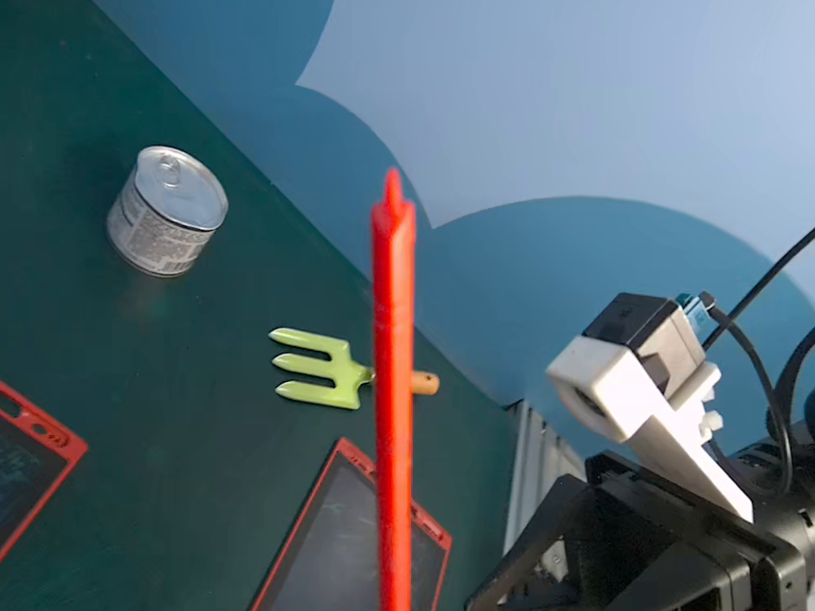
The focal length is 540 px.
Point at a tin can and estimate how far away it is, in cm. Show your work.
Pixel: (167, 212)
Edge pixels: (138, 268), (196, 159)
Apparent span = √((196 − 138)² + (268 − 159)²) = 123 px
Real span ≈ 9.1 cm
Depth = focal length × real span / apparent span = 540 × 9.1 / 123 = 40.0 cm
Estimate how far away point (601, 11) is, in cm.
49.1
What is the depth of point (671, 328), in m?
0.20
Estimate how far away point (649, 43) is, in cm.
49.7
